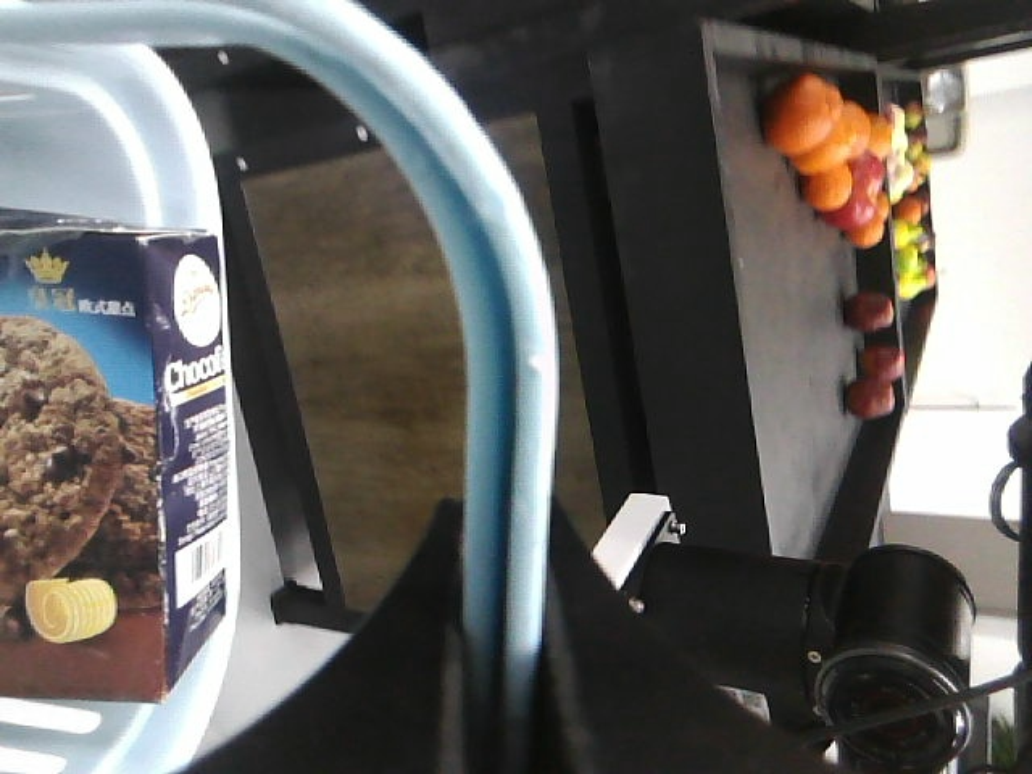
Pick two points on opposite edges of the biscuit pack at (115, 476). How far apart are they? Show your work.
Physical size ≈ 12.9 cm
Edge pixels: (115, 226), (115, 699)
Size in pixels = 699 - 226 = 473 px
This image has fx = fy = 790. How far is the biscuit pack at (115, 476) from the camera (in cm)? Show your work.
Depth = focal length * physical size / size in pixels = 790 * 12.9 / 473 = 21.5 cm
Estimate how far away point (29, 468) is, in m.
0.22
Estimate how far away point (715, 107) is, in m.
0.70
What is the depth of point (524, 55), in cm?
80.8
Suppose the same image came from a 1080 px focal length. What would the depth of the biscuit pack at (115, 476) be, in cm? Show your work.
Depth = focal length * physical size / size in pixels = 1080 * 12.9 / 473 = 29.5 cm
